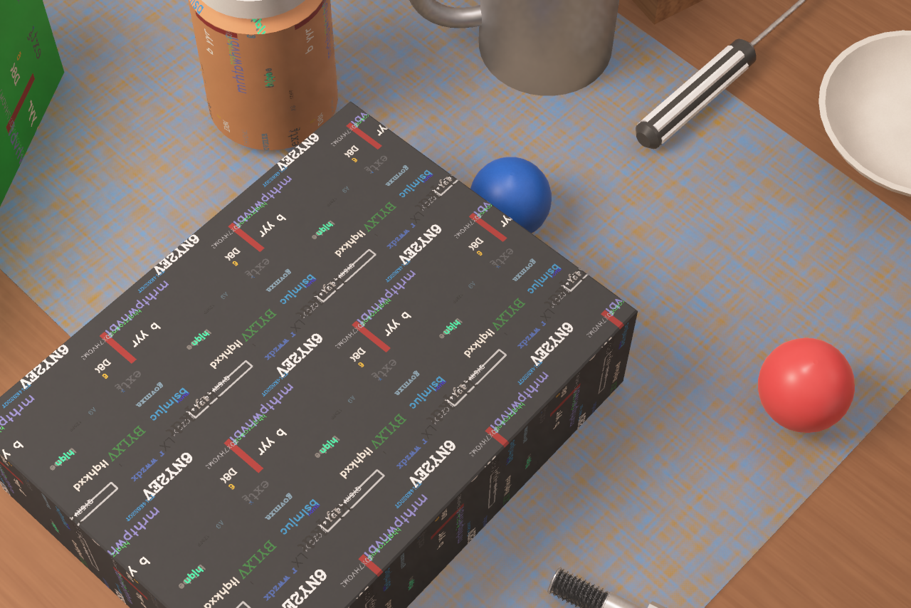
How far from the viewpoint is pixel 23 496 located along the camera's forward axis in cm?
64.2

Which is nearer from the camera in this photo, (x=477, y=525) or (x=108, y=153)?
(x=477, y=525)

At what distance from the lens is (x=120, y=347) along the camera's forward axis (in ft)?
2.08

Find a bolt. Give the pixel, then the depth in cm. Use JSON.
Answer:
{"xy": [587, 593], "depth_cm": 63.2}

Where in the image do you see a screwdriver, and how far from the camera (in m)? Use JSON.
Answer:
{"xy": [702, 87], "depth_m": 0.764}

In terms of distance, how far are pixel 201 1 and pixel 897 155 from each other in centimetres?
33.0

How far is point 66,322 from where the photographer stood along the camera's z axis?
2.328 feet

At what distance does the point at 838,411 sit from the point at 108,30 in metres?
0.40

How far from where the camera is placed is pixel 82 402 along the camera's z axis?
621mm

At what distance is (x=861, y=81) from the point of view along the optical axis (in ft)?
2.54

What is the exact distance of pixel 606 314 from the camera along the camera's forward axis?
2.115ft

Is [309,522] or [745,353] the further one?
[745,353]

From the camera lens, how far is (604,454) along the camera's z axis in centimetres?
67.9

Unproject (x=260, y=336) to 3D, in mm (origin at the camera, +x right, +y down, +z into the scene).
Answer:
(-77, 13, 637)

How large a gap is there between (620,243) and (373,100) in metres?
0.14

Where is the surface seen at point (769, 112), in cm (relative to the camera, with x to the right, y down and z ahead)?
(15.1, -9.3, 77.7)

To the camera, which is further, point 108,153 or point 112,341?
point 108,153

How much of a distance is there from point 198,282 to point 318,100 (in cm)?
13.0

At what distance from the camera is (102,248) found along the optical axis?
0.73 m
